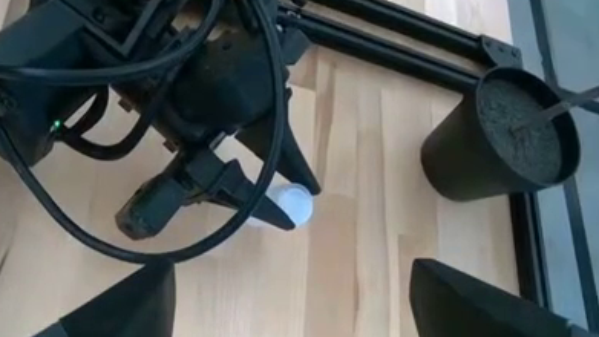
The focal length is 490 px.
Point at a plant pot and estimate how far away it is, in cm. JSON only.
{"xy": [471, 172], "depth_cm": 46.3}
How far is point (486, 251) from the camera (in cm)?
51.6
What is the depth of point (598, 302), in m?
1.780
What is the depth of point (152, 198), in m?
0.288
